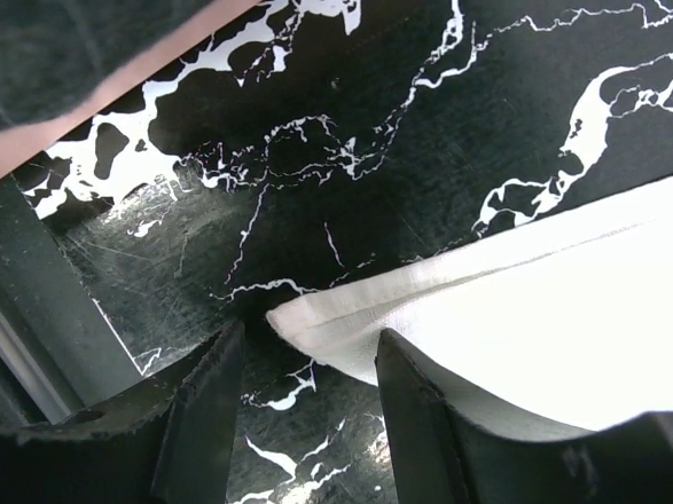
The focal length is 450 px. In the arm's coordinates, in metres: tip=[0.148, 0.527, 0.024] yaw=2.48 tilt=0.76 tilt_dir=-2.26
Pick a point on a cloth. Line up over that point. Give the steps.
Cloth: pixel (547, 312)
Going straight down, the gripper lands at: (305, 333)
Error right in the image ≈ 0.087 m
Error up in the image ≈ 0.006 m
Image right, in the arm's axes = (cos(yaw), sin(yaw)) = (cos(2.48), sin(2.48)) = (-0.789, 0.614)
Image up, in the arm's axes = (-sin(yaw), cos(yaw)) = (-0.614, -0.789)
Move = error right * image right + error up * image up = 0.087 * (-0.789, 0.614) + 0.006 * (-0.614, -0.789) = (-0.072, 0.049) m
Target = tip + move = (0.148, 0.527) + (-0.072, 0.049) = (0.076, 0.576) m
Length of the move = sqrt((-0.072)^2 + 0.049^2) = 0.087 m
Lined up to begin with (within 0.02 m)? 0.087 >= 0.02, so no
